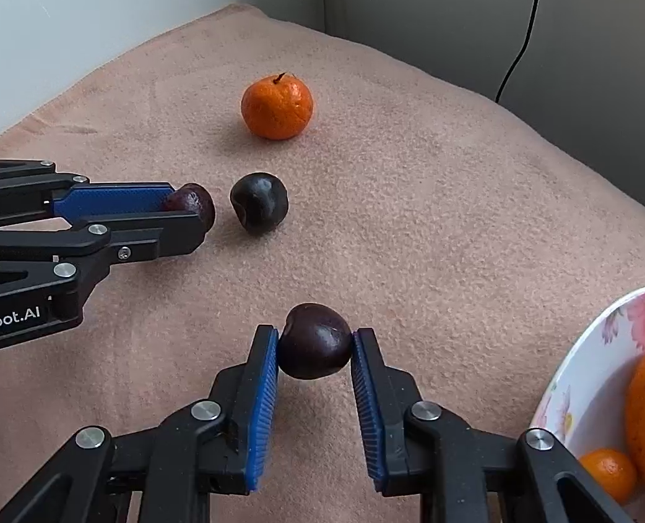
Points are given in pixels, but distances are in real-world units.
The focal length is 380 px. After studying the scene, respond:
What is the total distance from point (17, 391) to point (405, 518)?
0.178 m

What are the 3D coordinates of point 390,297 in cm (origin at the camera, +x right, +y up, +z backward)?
(2.8, -1.5, -15.7)

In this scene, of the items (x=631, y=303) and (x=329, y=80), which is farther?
(x=329, y=80)

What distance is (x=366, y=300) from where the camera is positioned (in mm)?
157

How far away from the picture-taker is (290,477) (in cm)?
12.1

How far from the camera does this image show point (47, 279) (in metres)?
0.083

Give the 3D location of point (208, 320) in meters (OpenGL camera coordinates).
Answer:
(-0.048, -0.025, -0.155)

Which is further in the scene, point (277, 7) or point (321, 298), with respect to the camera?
point (277, 7)

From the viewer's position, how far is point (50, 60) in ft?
0.742

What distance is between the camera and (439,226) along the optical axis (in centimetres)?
17.5

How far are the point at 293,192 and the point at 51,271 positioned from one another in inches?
4.99

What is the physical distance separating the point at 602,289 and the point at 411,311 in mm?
102

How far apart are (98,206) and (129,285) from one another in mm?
41

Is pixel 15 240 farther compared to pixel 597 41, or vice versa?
pixel 597 41

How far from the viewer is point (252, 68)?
0.843 feet

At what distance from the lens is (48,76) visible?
0.768ft

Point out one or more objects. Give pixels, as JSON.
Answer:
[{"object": "small mandarin", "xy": [608, 473]}]

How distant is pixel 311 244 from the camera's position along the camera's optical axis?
0.566 ft
